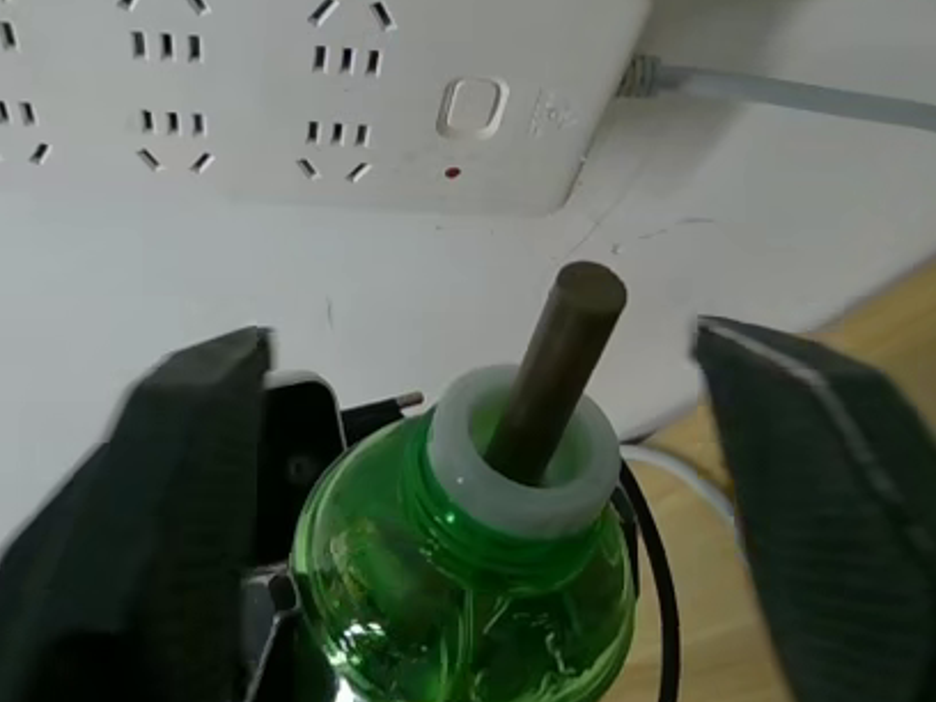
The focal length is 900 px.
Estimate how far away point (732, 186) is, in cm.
33.6
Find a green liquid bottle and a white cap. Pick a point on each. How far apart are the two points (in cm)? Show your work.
Green liquid bottle: at (462, 593), depth ≈ 10.1 cm
White cap: at (549, 510), depth ≈ 9.7 cm
Offset in the image plane ≈ 1.4 cm
Depth offset = 10.1 - 9.7 = 0.4 cm
Distance = sqrt(offset in the image plane^2 + depth offset^2) = sqrt(1.4^2 + 0.4^2) = 1.5 cm
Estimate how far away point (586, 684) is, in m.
0.106
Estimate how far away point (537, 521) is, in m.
0.097
